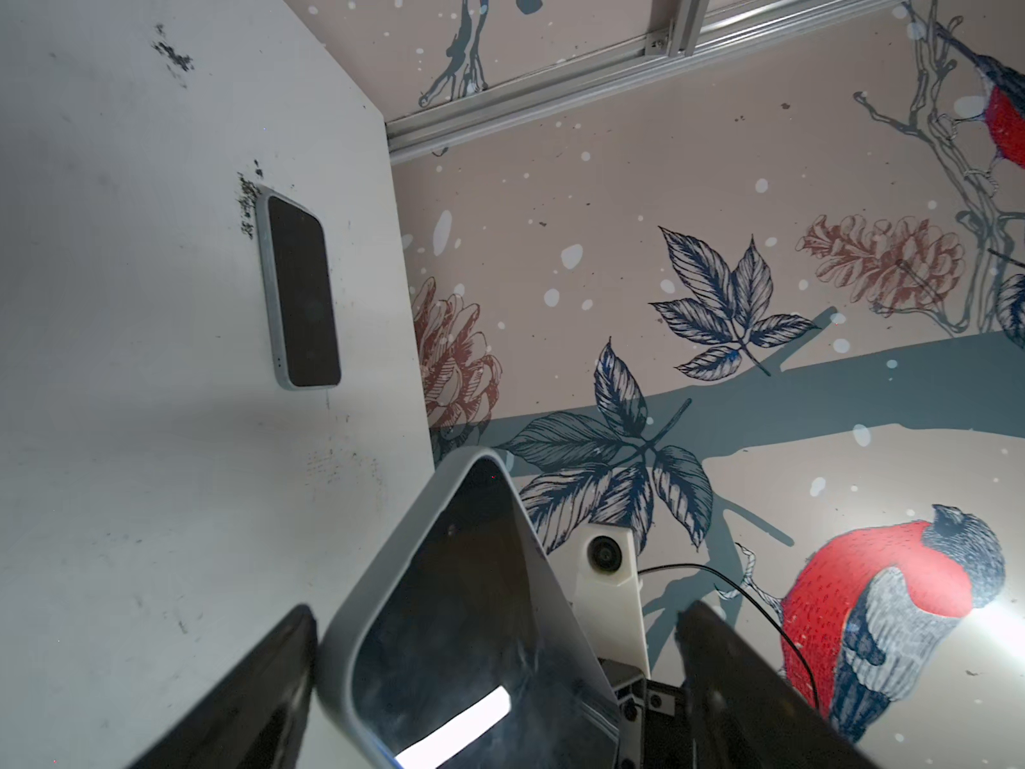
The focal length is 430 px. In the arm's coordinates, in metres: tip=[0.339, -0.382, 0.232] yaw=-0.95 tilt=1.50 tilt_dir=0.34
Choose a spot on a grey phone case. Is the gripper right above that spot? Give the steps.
Grey phone case: at (389, 577)
Where the gripper would land: left of the image
Gap right in the image ≈ -0.020 m (as if seen from straight overhead; perspective puts the point's pixel right of the landing spot)
Gap up in the image ≈ 0.003 m
Image right, in the arm's axes = (cos(yaw), sin(yaw)) = (cos(-0.95), sin(-0.95)) = (0.582, -0.813)
Image up, in the arm's axes = (-sin(yaw), cos(yaw)) = (0.813, 0.582)
Move = gap right * image right + gap up * image up = -0.020 * (0.582, -0.813) + 0.003 * (0.813, 0.582) = (-0.009, 0.018) m
Goal = tip + move = (0.339, -0.382) + (-0.009, 0.018) = (0.330, -0.364) m
Length of the move = sqrt((-0.009)^2 + 0.018^2) = 0.02012 m
Lined up (within 0.02 m)? 0.02012 >= 0.02, so no
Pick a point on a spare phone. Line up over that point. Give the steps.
Spare phone: at (304, 300)
Where the gripper would land: left of the image
Gap right in the image ≈ 0.060 m
Gap up in the image ≈ 0.277 m
Image right, in the arm's axes = (cos(yaw), sin(yaw)) = (cos(-0.95), sin(-0.95)) = (0.582, -0.813)
Image up, in the arm's axes = (-sin(yaw), cos(yaw)) = (0.813, 0.582)
Move = gap right * image right + gap up * image up = 0.060 * (0.582, -0.813) + 0.277 * (0.813, 0.582) = (0.260, 0.112) m
Goal = tip + move = (0.339, -0.382) + (0.260, 0.112) = (0.599, -0.270) m
Length of the move = sqrt(0.260^2 + 0.112^2) = 0.283 m
Lined up to begin with (within 0.02 m)? 0.283 >= 0.02, so no
